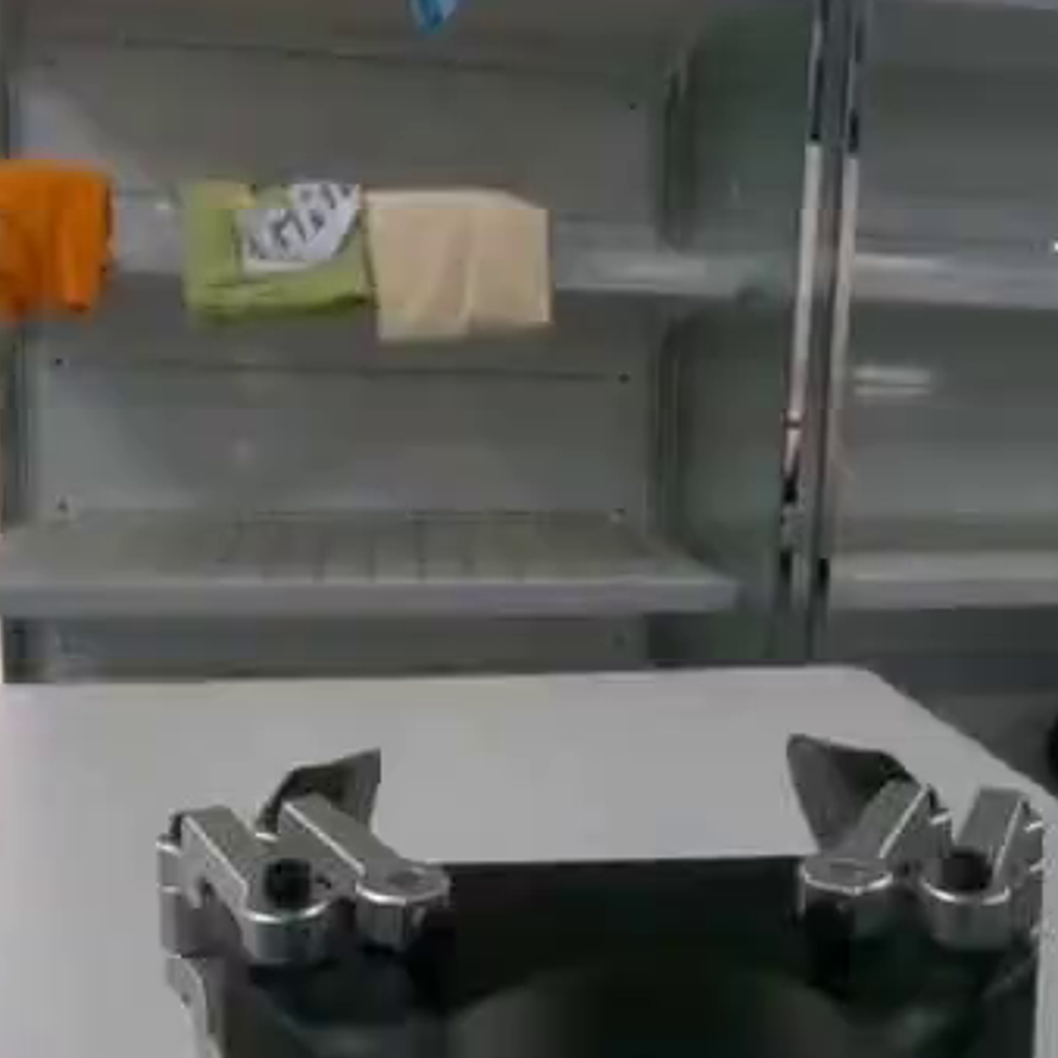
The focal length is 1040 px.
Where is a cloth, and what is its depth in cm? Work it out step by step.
Position in the image: (10, 216)
Edge pixels: (12, 160), (12, 319)
Size in pixels = 319 − 160 = 159 px
Actual size ≈ 15.6 cm
Distance from the camera = focal length × actual size / size in pixels = 1040 × 15.6 / 159 = 102.0 cm
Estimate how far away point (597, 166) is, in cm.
150.2
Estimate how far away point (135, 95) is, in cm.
138.9
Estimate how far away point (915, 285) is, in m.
1.193
